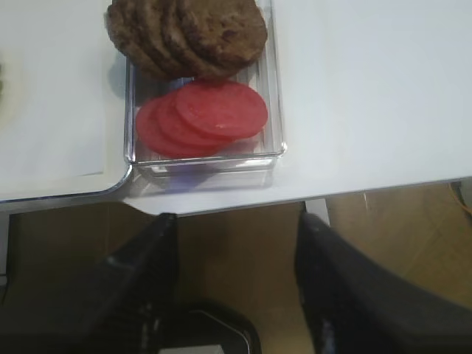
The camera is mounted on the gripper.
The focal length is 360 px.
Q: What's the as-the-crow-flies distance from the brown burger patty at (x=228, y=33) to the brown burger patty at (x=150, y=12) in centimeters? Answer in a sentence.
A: The brown burger patty at (x=150, y=12) lies at a distance from the brown burger patty at (x=228, y=33) of about 6.9 centimetres.
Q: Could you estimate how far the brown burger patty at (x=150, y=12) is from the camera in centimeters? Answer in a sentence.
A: The distance from the camera to the brown burger patty at (x=150, y=12) is 31.1 centimetres.
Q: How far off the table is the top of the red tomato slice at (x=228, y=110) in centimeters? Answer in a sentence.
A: Measured up from the table, the highest point of the red tomato slice at (x=228, y=110) is at 4.6 centimetres.
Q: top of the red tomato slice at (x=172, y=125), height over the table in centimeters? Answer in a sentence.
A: The top of the red tomato slice at (x=172, y=125) is 4.8 centimetres above the table.
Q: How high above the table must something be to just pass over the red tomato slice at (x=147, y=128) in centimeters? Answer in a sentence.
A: Measured up from the table, the highest point of the red tomato slice at (x=147, y=128) is at 4.9 centimetres.
